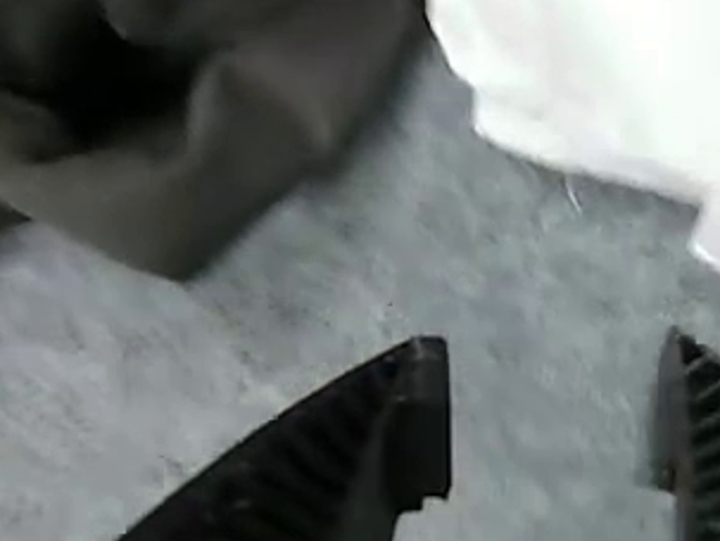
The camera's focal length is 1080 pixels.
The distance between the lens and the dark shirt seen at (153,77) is 0.203 m.
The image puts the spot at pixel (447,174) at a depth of 0.213 m.
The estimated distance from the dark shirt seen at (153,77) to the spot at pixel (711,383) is 0.123 m.
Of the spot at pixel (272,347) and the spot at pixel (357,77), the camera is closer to the spot at pixel (357,77).
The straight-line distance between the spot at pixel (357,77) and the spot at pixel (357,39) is 0.007 m.
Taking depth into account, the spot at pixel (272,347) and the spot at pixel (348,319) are 0.017 m apart.
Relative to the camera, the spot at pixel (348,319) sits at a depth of 0.221 m.
